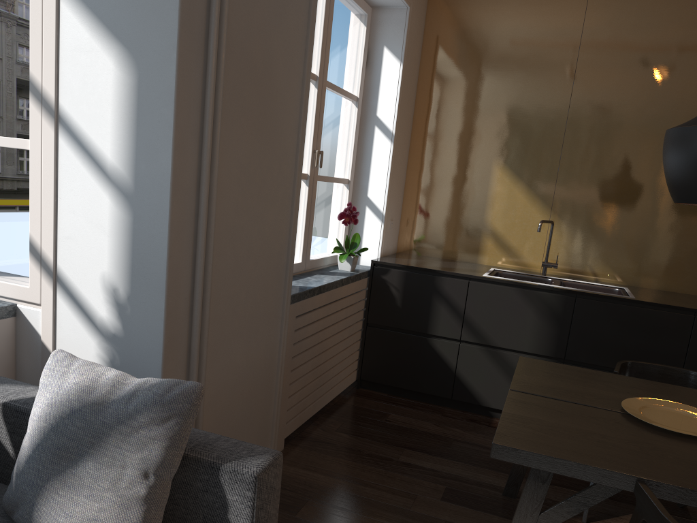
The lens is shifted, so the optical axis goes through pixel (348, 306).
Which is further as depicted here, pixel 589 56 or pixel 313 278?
pixel 589 56

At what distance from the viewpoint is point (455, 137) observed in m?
4.31

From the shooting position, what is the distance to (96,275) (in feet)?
6.61

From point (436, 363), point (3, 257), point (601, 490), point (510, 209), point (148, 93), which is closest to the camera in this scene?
point (601, 490)

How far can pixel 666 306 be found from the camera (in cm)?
338

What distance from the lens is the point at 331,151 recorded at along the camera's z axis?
1788cm

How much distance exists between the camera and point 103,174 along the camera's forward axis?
1.94 m

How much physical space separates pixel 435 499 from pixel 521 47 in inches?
120

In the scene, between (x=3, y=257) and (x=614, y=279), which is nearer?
(x=614, y=279)

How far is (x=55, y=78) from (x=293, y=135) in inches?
38.2

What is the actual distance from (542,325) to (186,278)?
7.72 feet

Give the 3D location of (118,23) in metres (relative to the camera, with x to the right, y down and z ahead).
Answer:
(-0.70, -0.86, 1.84)

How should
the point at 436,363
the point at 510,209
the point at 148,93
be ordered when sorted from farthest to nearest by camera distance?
the point at 510,209
the point at 436,363
the point at 148,93

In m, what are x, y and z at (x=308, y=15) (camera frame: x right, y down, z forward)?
(-0.17, -1.23, 2.54)

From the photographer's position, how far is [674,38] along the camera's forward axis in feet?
12.4

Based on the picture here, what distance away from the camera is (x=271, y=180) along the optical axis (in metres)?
2.47

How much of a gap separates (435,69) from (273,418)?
2797 mm

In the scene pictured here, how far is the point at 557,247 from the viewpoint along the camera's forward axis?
13.8 feet

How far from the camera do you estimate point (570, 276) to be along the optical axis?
4192mm

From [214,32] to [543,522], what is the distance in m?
1.80

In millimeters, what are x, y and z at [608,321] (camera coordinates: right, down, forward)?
(1513, 83, 3497)

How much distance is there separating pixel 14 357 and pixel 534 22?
371cm

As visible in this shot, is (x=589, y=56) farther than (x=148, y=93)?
Yes
